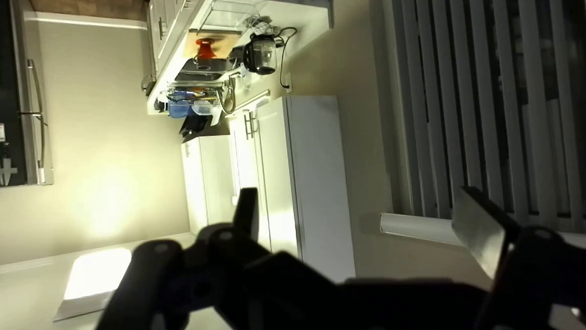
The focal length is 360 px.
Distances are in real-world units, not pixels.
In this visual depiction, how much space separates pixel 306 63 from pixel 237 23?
556 millimetres

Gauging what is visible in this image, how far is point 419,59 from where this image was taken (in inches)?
56.72

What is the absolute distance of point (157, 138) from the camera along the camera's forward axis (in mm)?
4092

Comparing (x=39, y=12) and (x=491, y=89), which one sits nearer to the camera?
(x=491, y=89)

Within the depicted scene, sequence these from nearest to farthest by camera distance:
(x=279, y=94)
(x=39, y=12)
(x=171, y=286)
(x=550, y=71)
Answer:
(x=171, y=286)
(x=550, y=71)
(x=279, y=94)
(x=39, y=12)

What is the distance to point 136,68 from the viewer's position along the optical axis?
13.156 ft

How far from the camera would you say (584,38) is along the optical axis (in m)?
0.917

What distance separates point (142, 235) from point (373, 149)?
313.5 cm

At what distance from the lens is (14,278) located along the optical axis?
3.081m

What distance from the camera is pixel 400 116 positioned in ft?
5.134

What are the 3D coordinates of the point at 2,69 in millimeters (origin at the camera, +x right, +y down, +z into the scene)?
(-2181, -720, 2722)

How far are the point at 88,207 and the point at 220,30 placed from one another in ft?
9.261

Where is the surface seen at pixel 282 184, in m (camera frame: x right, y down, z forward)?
(-0.056, 0.103, 1.941)

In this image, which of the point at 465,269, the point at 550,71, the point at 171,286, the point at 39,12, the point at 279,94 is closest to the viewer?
the point at 171,286

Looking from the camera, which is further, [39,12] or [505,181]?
[39,12]

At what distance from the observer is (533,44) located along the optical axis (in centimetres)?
101.3

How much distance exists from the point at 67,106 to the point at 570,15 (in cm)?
407.8

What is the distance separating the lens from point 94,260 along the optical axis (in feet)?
10.263

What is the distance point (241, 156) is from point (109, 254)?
5.943ft

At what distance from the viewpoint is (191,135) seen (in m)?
3.842

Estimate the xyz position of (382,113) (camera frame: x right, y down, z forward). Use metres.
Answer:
(0.407, -0.237, 1.656)

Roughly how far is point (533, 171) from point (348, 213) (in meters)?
1.011

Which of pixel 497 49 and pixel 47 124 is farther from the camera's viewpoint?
pixel 47 124
